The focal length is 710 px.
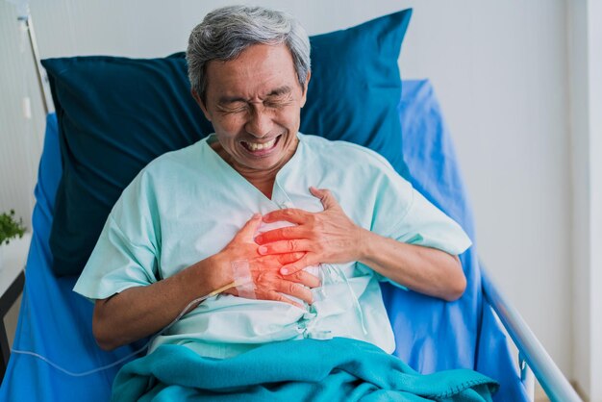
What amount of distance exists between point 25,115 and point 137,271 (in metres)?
0.92

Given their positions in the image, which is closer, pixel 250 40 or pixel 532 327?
pixel 250 40

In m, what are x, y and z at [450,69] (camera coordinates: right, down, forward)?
(0.47, -0.42, 2.25)

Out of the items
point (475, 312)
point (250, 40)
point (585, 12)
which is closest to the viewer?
point (250, 40)

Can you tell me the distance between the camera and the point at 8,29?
2146 mm

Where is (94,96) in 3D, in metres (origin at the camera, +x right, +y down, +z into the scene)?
(-0.53, -0.27, 1.81)

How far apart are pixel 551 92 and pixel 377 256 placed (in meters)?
1.10

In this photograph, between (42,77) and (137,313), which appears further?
(42,77)

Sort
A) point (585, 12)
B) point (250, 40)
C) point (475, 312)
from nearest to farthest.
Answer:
point (250, 40) < point (475, 312) < point (585, 12)

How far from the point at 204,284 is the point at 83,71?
0.74 metres

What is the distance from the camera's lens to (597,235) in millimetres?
2232

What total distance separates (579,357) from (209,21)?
1761 millimetres

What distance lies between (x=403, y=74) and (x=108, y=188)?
1013 millimetres

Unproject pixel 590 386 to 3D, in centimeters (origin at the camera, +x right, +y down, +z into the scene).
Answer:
(95, 61, 233)

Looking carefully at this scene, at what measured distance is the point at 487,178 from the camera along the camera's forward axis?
7.68 ft

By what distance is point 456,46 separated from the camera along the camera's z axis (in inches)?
88.0

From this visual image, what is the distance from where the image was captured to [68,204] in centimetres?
179

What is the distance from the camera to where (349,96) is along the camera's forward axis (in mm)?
1816

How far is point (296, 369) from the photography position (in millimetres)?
1243

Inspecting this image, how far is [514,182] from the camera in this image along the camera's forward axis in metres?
2.34

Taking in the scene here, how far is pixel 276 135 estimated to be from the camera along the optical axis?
1.49 m

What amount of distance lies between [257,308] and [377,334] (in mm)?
286

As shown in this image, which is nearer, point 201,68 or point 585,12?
point 201,68
